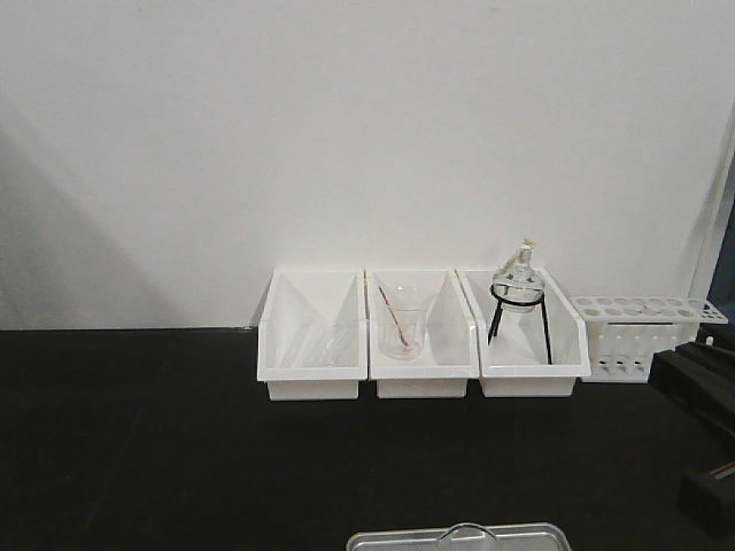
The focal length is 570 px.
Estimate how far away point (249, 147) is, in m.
0.89
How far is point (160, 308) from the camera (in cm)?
100.3
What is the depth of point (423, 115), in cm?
87.6
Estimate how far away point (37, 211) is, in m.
0.92
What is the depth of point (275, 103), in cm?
86.0
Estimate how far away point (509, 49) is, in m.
0.84
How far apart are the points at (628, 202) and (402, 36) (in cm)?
46.5
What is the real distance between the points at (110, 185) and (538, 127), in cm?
68.9
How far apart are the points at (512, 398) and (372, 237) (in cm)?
34.3
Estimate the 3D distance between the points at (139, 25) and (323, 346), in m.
0.56
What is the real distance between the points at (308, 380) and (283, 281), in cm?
22.4
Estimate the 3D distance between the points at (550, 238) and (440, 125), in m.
0.27
